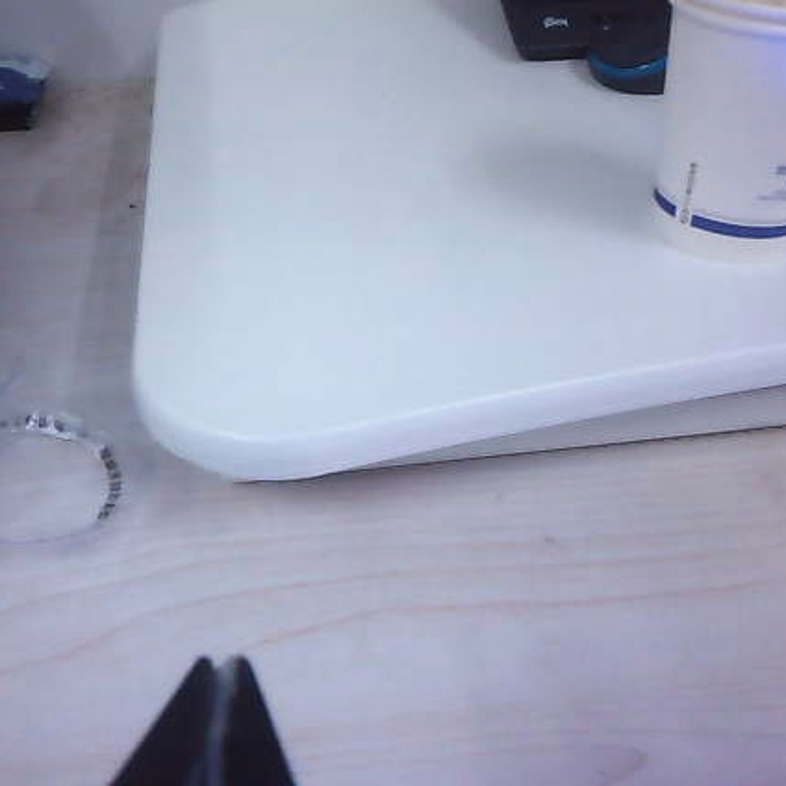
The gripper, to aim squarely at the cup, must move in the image up.
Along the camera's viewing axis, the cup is 27 cm out.
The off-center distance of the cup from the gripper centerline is 15 cm right.
